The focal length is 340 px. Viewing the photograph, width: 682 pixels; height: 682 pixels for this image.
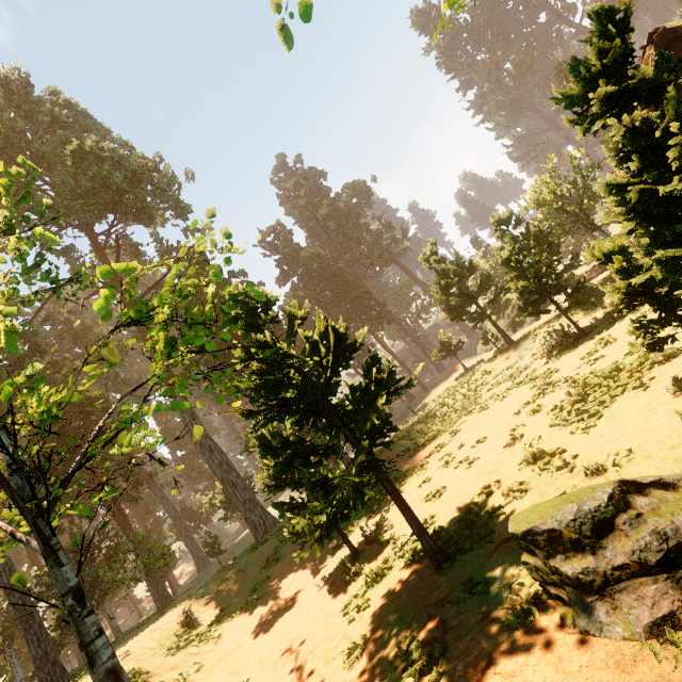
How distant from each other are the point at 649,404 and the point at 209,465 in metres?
25.6

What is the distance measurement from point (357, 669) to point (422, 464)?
1136 centimetres

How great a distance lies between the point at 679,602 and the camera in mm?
3752

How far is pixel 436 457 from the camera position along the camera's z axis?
17094mm

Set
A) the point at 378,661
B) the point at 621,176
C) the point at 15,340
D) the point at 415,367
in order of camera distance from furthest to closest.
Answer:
the point at 415,367
the point at 378,661
the point at 621,176
the point at 15,340

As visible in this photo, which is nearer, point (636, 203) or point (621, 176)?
point (621, 176)

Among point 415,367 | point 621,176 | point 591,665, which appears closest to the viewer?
point 591,665

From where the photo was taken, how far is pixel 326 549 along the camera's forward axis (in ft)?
53.3

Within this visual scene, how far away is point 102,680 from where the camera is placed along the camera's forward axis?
4.83 metres

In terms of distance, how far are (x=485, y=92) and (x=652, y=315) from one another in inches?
3506

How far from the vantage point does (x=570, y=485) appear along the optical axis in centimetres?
750

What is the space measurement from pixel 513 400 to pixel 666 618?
1375 centimetres

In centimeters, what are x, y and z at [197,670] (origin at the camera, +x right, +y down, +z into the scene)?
(-505, 1162, 1202)

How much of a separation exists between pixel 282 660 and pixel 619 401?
38.7ft

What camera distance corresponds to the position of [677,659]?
3.41m

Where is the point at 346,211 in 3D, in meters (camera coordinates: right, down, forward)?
(0.90, -19.96, 52.56)

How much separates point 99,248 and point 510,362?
3707 cm

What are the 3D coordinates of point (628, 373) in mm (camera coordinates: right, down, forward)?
(8527, 965, 10125)

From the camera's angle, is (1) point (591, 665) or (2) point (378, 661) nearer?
(1) point (591, 665)

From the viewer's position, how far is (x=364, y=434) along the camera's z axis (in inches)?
367

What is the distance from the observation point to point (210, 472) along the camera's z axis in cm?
5369

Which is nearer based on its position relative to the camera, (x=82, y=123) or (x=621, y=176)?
(x=621, y=176)

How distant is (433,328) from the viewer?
3140 inches
